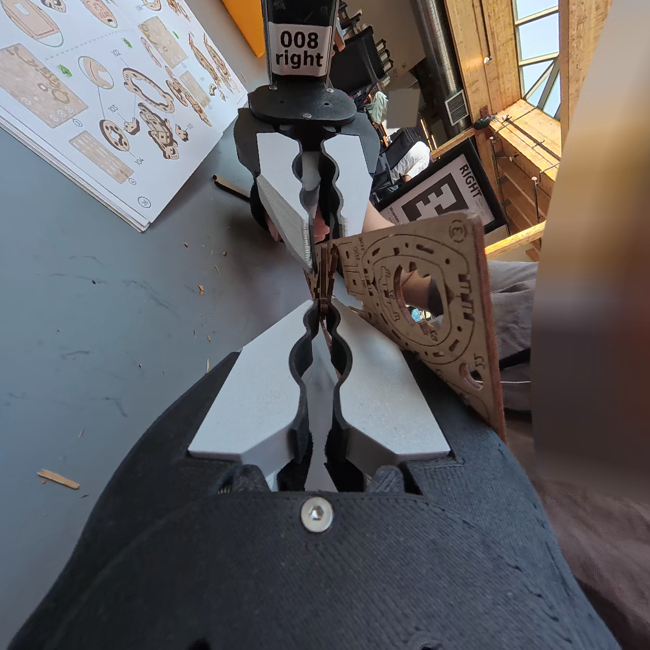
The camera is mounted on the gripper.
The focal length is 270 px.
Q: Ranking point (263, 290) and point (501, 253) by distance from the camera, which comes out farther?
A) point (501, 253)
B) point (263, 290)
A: A)
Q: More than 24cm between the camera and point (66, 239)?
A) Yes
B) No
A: B)
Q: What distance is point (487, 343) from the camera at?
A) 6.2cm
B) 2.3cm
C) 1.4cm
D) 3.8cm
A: A)
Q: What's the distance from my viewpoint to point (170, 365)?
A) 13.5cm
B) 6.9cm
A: A)
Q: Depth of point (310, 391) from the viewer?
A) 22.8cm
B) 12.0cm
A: A)
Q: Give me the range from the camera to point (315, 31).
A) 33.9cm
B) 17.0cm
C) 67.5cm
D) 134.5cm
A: B)
